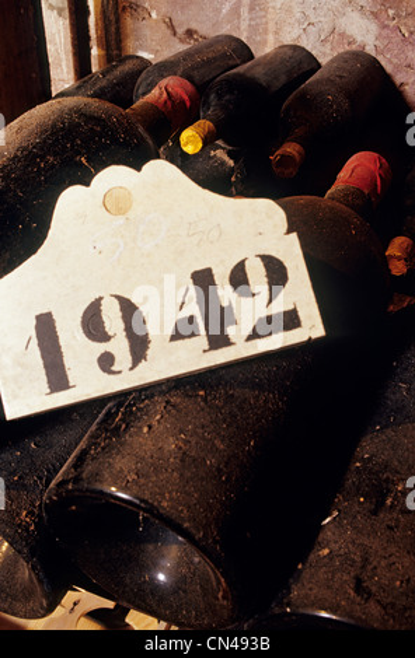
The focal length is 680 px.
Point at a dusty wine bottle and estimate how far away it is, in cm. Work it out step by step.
Location: (230, 444)
Edges: (121, 604), (386, 163)
Size in pixels = sqrt((386 - 121)**2 + (604 - 163)**2) = 514 px
Actual size ~ 29.2 cm
Depth = focal length * actual size / size in pixels = 680 * 29.2 / 514 = 38.6 cm
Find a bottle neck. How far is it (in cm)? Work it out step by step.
Location: (167, 108)
Edges: (142, 126), (194, 87)
Size in pixels = sqrt((194 - 142)**2 + (126 - 87)**2) = 65 px
Actual size ~ 6.9 cm
Depth = focal length * actual size / size in pixels = 680 * 6.9 / 65 = 72.2 cm
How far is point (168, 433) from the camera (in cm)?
36.6
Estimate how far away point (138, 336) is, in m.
0.381
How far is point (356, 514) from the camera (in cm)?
40.6
